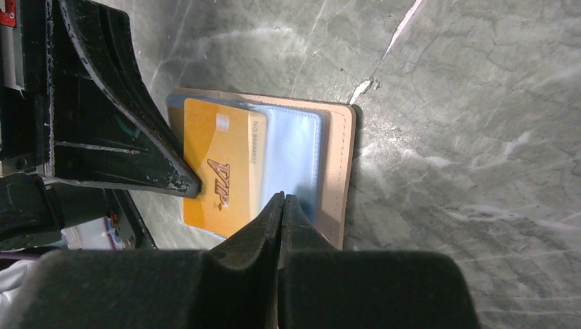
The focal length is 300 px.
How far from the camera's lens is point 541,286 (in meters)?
0.093

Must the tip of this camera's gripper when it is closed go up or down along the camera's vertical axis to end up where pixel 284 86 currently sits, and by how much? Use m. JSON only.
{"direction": "up", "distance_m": 0.057}

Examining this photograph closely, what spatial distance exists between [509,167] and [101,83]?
187mm

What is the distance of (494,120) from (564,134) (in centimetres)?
1.7

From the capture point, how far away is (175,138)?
190 mm

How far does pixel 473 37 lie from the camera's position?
9.1 cm

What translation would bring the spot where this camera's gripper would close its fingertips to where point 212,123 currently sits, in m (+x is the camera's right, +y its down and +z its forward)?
(-0.043, -0.042, 0.026)

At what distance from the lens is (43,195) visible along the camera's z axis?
0.357 m

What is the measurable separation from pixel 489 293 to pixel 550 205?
0.038m

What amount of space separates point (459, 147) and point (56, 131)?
7.68 inches

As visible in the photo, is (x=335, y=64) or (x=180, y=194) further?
(x=180, y=194)

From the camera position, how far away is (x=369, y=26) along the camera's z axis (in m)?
0.113

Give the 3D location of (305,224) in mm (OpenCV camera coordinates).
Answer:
(3, 21, 100)

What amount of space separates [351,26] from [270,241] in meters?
0.089

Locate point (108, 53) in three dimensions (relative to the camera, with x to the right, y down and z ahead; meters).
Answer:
(-0.106, -0.062, 0.167)

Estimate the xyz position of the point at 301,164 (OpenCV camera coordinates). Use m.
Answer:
(0.003, 0.001, 0.145)

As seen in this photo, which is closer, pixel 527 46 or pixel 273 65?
pixel 527 46

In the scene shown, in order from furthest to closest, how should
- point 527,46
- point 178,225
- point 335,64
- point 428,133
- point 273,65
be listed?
point 178,225, point 273,65, point 335,64, point 428,133, point 527,46

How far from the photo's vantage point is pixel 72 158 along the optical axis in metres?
0.172

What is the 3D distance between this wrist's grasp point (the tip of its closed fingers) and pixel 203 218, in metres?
0.079

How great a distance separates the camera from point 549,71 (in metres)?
0.081

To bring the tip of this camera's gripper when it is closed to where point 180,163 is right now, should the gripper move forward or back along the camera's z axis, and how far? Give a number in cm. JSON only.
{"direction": "forward", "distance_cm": 3.2}

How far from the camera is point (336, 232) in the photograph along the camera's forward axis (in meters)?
0.144

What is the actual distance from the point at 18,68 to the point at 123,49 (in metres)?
0.053

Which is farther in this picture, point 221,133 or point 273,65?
point 221,133

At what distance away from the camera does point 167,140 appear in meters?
0.181

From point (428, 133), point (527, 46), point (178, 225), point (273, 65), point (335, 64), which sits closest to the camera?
point (527, 46)
